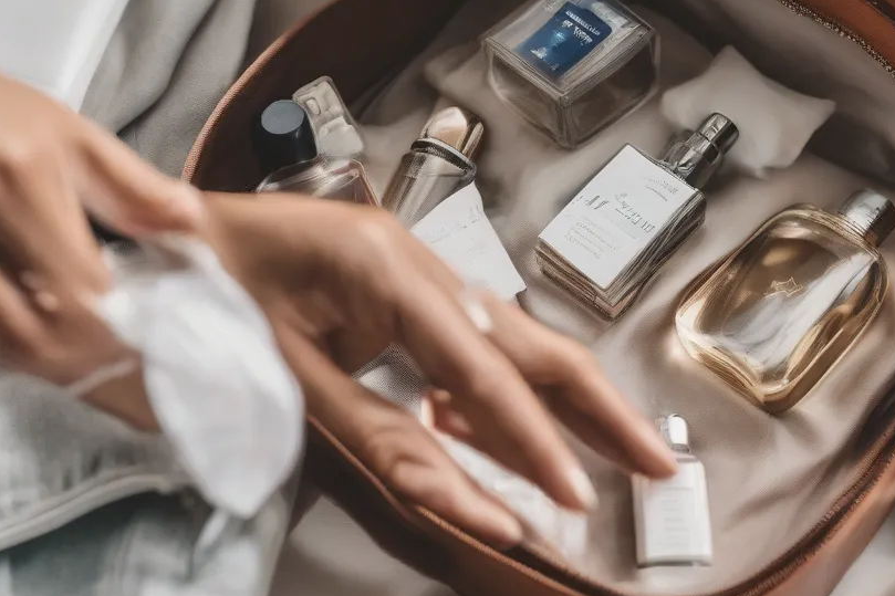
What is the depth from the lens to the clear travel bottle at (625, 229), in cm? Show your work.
Opposite edges: (718, 112), (568, 294)
Actual span across the line of sight ≈ 11.7 cm
Span in pixels = √((718 - 568)² + (294 - 112)²) = 236 px
Focal length ≈ 1200 px
Distance from the camera = focal length × actual span / span in pixels = 1200 × 11.7 / 236 = 59.5 cm
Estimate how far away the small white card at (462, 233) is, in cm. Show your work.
Opposite edges: (440, 202), (520, 293)
Actual span across the line of sight ≈ 6.1 cm
Span in pixels = √((520 - 440)² + (293 - 202)²) = 121 px
Distance from the camera = focal length × actual span / span in pixels = 1200 × 6.1 / 121 = 60.5 cm
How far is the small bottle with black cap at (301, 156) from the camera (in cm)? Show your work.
Opposite edges: (256, 191), (373, 191)
Actual span across the line of sight ≈ 5.8 cm
Span in pixels = 373 - 256 = 117 px
Distance from the camera = focal length × actual span / span in pixels = 1200 × 5.8 / 117 = 59.5 cm
